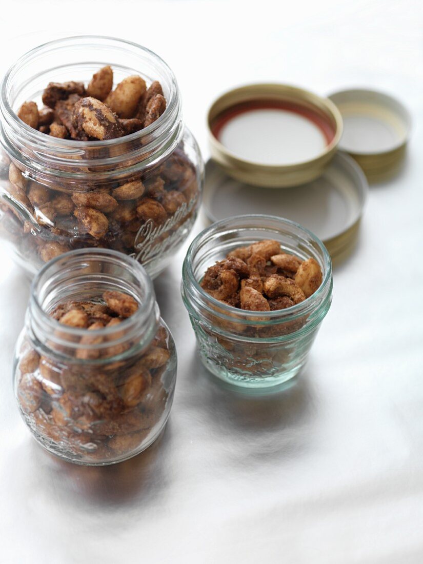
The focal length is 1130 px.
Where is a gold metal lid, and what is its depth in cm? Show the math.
Position in the image: (297, 202)
Endpoints: (203, 193), (362, 207)
Apparent size = √((362 - 203)² + (207 - 193)²) = 160 px
Actual size ≈ 9.6 cm
Depth = focal length × actual size / apparent size = 1130 × 9.6 / 160 = 67.8 cm
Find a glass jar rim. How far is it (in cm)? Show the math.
Position in the image: (247, 314)
Endpoints: (183, 269), (328, 286)
Apparent size = √((328 - 183)² + (286 - 269)²) = 146 px
Actual size ≈ 6.9 cm
Depth = focal length × actual size / apparent size = 1130 × 6.9 / 146 = 53.4 cm
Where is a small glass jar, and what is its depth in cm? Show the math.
Position in the image: (96, 364)
Endpoints: (89, 248), (100, 463)
Apparent size = √((100 - 89)² + (463 - 248)²) = 215 px
Actual size ≈ 9.7 cm
Depth = focal length × actual size / apparent size = 1130 × 9.7 / 215 = 51.0 cm
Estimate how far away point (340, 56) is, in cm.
81.4
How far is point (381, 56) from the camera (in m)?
0.82
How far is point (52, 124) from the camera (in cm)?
56.5
